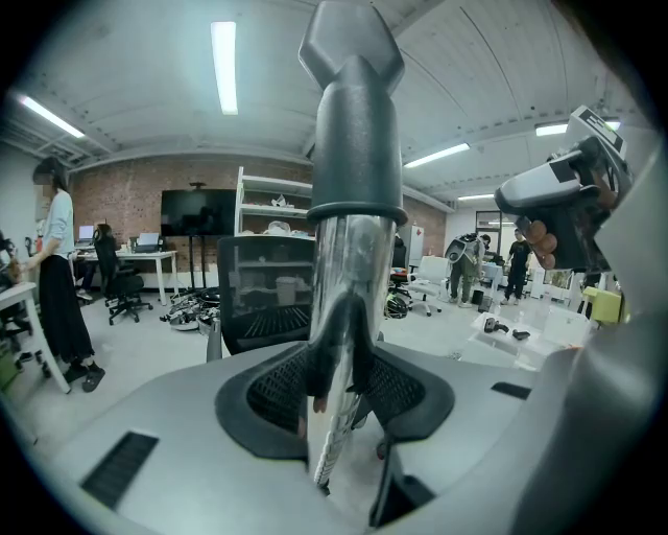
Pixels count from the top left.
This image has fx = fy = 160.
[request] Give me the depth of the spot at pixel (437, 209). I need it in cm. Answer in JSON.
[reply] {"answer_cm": 550}
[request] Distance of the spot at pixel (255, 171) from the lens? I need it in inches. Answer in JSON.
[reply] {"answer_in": 104}
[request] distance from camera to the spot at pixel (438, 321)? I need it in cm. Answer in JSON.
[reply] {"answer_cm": 200}
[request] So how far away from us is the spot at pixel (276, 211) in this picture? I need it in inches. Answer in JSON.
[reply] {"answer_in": 98}
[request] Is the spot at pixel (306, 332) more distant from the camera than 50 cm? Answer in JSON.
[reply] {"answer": true}
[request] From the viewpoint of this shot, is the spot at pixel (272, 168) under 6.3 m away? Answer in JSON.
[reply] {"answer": true}
